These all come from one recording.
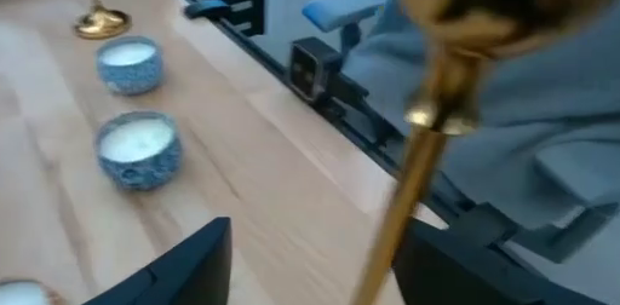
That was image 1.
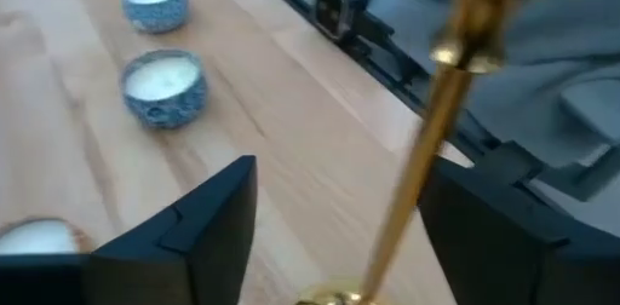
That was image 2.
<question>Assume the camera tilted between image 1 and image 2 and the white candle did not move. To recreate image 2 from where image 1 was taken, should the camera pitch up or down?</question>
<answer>down</answer>
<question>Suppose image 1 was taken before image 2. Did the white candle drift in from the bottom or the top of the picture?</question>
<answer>the bottom</answer>
